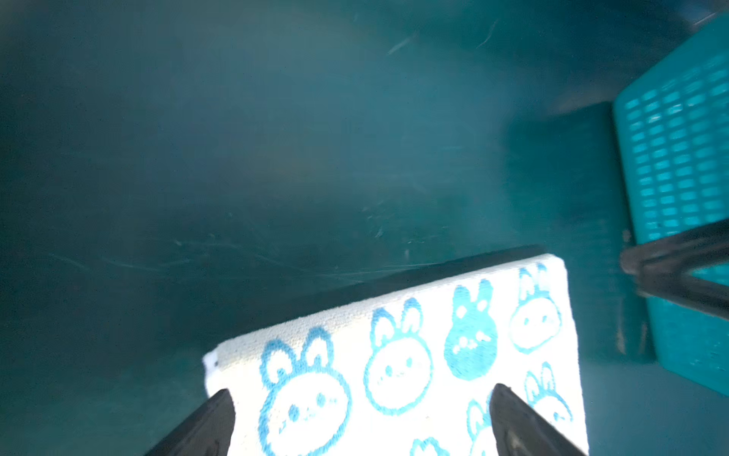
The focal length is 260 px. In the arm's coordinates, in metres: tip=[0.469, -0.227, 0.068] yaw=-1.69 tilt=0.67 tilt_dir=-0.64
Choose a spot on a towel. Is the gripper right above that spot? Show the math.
Towel: at (376, 376)
Going straight down, the gripper lands at: (324, 342)
Error right in the image ≈ 0.033 m
Error up in the image ≈ -0.021 m
Image right, in the arm's axes = (cos(yaw), sin(yaw)) = (cos(-1.69), sin(-1.69)) = (-0.119, -0.993)
Image up, in the arm's axes = (-sin(yaw), cos(yaw)) = (0.993, -0.119)
Move = error right × image right + error up × image up = 0.033 × (-0.119, -0.993) + (-0.021) × (0.993, -0.119) = (-0.025, -0.030) m
Target = tip + move = (0.469, -0.227) + (-0.025, -0.030) = (0.444, -0.257) m
Distance to move = √((-0.025)² + (-0.030)²) = 0.039 m
Lined up (within 0.02 m)? 0.039 ≥ 0.02, so no
